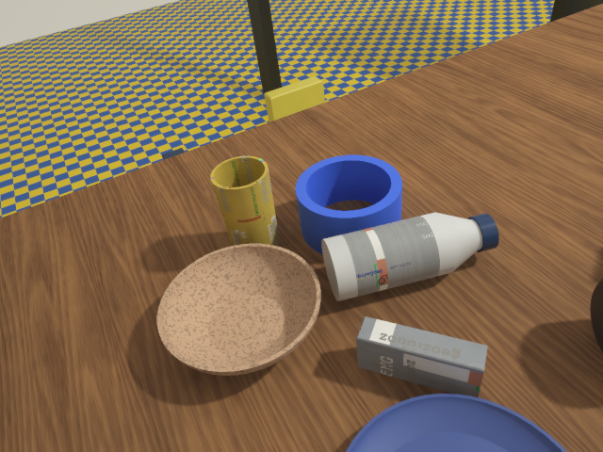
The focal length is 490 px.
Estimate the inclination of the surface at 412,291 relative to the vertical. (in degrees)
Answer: about 90°
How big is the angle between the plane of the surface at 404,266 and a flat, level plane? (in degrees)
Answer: about 70°
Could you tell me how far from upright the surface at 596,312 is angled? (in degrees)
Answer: about 0°
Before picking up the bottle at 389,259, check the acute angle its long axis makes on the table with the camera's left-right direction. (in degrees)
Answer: about 13°
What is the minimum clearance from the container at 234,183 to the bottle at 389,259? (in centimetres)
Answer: about 5 centimeters
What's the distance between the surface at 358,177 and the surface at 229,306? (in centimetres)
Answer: about 18 centimeters
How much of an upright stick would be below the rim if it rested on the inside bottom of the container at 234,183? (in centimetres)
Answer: about 8 centimeters
